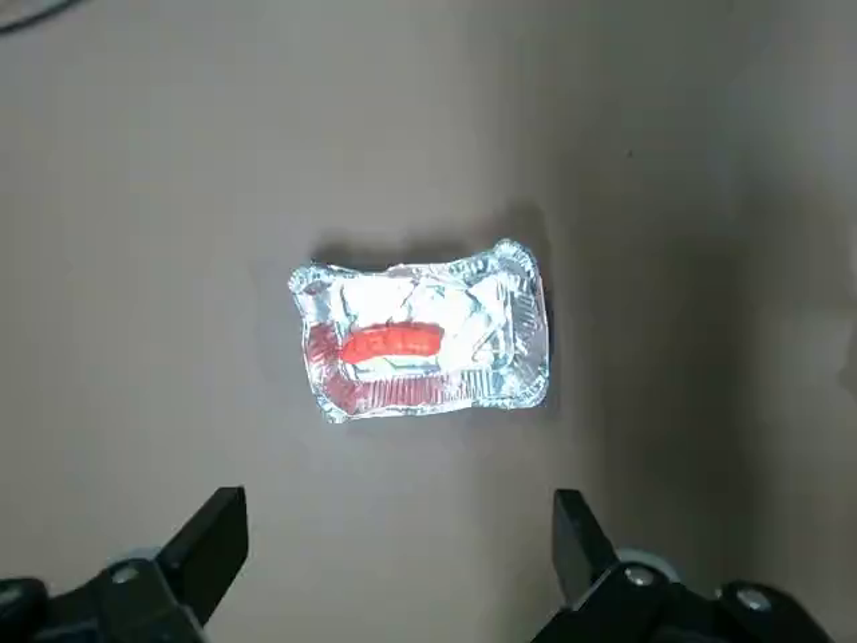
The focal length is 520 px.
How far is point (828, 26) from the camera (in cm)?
44.3
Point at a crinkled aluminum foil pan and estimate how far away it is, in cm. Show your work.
Position in the image: (521, 296)
Edge pixels: (303, 351), (546, 320)
Size in the image = √((546 - 303)² + (351 - 320)²) = 245 px
Real size ≈ 22.5 cm
Distance = focal length × real size / size in the image = 520 × 22.5 / 245 = 47.8 cm
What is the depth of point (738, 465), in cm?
53.9
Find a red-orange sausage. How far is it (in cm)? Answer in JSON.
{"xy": [391, 343], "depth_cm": 51.0}
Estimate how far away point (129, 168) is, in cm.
49.3
